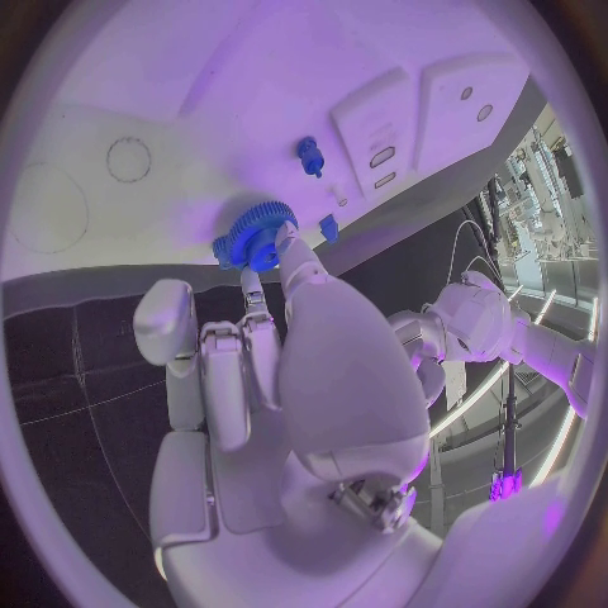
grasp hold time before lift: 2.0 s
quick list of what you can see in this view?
A white robot hand, a blue gear, a couple of smaller blue parts, a white table with drawn circles, and another robot arm off to the right.

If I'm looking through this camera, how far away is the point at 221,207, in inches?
4.4 in

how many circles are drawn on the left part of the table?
two circles

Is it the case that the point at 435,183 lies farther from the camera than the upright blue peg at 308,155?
yes

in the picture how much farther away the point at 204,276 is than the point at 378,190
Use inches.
1.6 in

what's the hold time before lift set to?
2.0 s

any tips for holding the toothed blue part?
Pinch it firmly but gently between thumb and fingers, and avoid scraping the teeth on the table edge.

